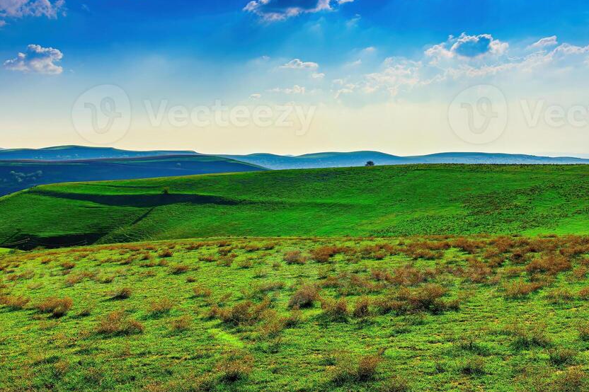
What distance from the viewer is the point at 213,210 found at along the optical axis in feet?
239

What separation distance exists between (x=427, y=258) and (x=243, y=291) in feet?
36.6

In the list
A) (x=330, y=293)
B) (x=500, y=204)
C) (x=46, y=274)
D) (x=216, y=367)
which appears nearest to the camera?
(x=216, y=367)

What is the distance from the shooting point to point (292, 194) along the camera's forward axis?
78127 mm

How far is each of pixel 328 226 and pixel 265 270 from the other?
3232 centimetres

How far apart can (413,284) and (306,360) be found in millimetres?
8326

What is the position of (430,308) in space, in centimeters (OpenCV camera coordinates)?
(485, 387, 1488)

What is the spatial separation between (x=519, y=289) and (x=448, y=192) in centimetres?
5047

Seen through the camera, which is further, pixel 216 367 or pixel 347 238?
pixel 347 238

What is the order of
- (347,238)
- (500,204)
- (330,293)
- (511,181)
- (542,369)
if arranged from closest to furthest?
(542,369) < (330,293) < (347,238) < (500,204) < (511,181)

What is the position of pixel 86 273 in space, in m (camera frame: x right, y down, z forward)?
(-11.54, 4.15, 26.01)

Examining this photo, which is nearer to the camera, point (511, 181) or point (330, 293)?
point (330, 293)

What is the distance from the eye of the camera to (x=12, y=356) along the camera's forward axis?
13458mm

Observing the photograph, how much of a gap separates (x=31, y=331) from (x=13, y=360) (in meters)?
2.82

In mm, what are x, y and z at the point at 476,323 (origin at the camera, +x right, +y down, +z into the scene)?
(5727, 3904, 13119)

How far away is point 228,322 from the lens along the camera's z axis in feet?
50.1

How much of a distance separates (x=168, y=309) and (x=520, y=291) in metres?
13.3

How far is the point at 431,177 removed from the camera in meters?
73.4

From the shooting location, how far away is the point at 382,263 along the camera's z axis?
23.8m

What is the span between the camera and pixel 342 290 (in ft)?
60.1

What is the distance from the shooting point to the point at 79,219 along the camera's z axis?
72820 mm

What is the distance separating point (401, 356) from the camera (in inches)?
444

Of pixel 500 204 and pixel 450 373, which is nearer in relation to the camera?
pixel 450 373
